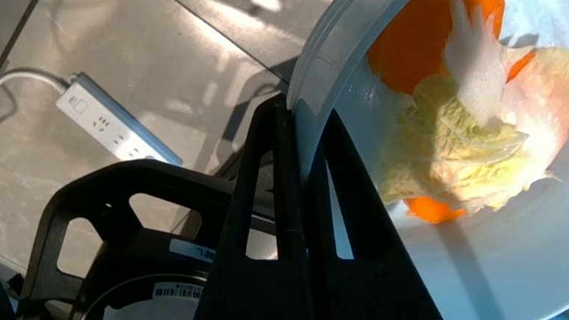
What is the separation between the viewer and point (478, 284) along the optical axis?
21.1 centimetres

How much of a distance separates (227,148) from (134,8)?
10.06 inches

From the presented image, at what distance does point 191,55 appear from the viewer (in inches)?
26.99

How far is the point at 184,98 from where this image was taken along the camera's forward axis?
2.360 ft

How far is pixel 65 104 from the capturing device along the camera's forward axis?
0.688 meters

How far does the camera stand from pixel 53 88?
0.704m

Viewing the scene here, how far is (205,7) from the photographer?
651mm

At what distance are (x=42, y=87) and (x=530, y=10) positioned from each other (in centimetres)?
69.6

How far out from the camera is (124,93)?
712mm

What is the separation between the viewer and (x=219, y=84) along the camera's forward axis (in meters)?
0.709

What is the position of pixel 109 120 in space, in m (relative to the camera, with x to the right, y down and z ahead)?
(-0.264, -0.060, 0.705)

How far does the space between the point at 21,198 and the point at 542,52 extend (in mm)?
835

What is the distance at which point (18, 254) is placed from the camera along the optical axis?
0.871 m

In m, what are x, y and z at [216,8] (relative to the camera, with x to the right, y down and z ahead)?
(-0.094, -0.211, 0.652)

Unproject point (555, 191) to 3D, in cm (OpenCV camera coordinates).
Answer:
(11.6, 1.3, 21.4)

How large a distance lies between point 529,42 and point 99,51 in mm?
618

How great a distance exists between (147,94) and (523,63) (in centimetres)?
60.7

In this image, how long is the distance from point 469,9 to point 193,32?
21.60 inches
